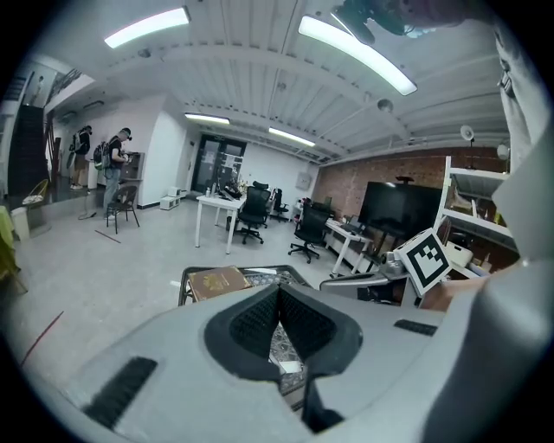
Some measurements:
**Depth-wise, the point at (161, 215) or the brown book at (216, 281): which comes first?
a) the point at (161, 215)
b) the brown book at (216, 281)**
b

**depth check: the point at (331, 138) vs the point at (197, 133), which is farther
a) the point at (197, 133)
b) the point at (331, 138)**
a

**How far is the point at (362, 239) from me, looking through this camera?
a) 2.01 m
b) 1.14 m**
a

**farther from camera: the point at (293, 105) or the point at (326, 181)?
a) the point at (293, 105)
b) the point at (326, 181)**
b

